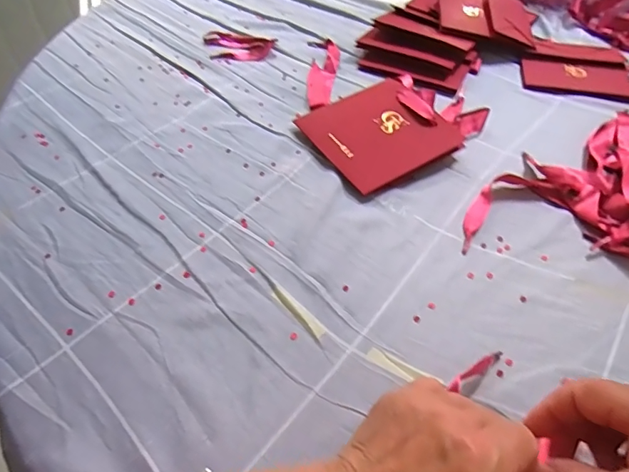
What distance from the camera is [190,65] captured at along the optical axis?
2.101 ft

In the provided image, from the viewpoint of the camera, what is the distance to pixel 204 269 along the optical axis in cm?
40.0

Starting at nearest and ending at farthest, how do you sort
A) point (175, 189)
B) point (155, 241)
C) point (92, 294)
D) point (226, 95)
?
point (92, 294) < point (155, 241) < point (175, 189) < point (226, 95)

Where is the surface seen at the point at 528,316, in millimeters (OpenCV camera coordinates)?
(177, 66, 381)

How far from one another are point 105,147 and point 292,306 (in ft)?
0.984

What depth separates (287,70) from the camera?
63.8 cm

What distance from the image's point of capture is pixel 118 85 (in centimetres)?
60.4

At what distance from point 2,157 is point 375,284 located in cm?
41.9

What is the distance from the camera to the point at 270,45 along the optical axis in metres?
0.671

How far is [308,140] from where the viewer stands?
1.728 ft

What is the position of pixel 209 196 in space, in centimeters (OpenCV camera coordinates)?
(-10.7, -4.0, 46.1)

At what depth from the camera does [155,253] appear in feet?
1.347

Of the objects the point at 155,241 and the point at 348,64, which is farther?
the point at 348,64

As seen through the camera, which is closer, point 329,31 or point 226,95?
point 226,95

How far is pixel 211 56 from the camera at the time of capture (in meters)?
0.659

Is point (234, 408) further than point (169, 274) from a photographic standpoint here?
No

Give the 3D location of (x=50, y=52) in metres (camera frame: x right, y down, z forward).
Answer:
(-0.386, -0.269, 0.660)

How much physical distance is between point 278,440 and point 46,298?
0.740 feet

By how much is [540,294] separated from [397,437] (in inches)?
9.31

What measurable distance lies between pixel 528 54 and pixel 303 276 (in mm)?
528

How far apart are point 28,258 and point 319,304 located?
0.855 ft

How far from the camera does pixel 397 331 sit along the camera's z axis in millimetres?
367

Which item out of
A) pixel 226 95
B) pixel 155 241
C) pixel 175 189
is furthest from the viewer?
pixel 226 95
